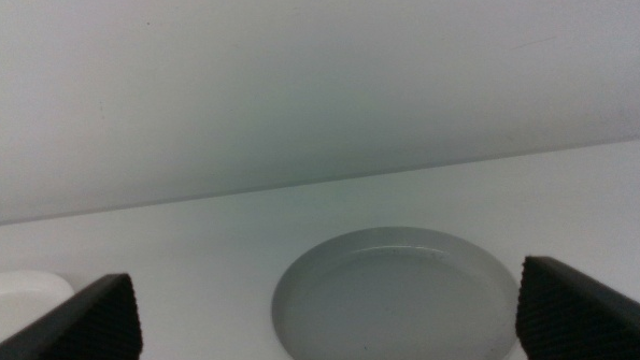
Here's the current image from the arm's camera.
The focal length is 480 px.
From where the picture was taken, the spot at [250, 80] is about 0.619 metres away.
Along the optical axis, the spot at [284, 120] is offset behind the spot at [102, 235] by 0.100 metres.
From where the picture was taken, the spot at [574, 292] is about 0.104 metres away.
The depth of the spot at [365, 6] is 0.595 metres.
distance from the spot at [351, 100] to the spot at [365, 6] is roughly 0.117 metres
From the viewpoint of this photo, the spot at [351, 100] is 0.647 metres away.
